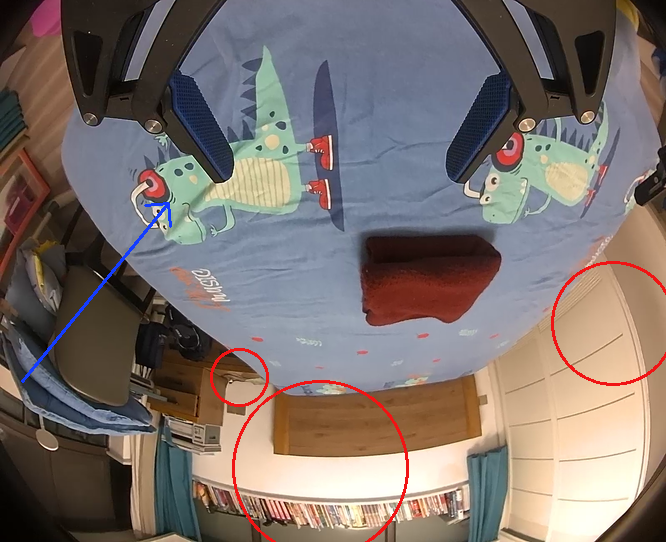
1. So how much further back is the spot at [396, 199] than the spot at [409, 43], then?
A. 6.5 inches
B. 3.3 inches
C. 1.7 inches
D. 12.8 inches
A
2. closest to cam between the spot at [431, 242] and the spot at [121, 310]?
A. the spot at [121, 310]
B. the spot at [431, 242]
B
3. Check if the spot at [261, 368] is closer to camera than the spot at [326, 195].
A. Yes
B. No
B
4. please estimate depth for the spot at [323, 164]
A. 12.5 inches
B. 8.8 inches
A
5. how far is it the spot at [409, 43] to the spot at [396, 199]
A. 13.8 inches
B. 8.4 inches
B
